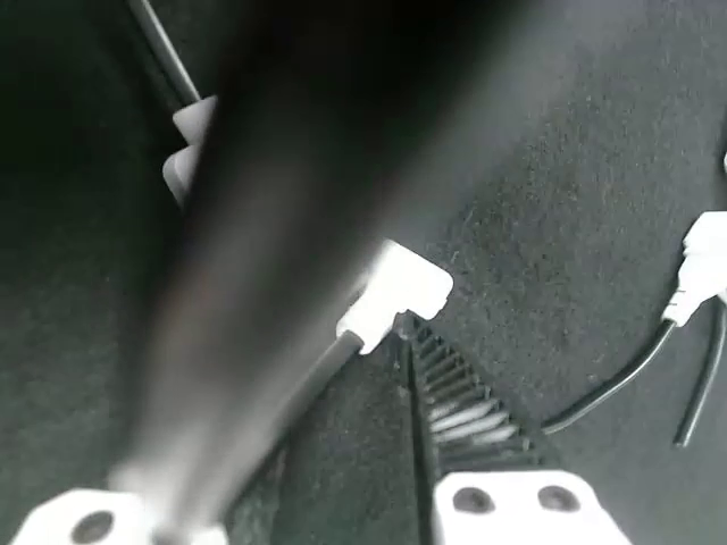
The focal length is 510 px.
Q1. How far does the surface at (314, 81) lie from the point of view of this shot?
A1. About 14.3 centimeters from the camera.

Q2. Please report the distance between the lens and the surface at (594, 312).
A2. About 20.5 centimeters.

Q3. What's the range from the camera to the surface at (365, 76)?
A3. 15.0 centimeters from the camera.

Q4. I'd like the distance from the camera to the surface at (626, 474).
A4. 21.9 centimeters.

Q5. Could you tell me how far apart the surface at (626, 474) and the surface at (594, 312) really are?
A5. They're about 7.4 centimeters apart.

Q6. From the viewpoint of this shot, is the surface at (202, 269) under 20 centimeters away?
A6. Yep.

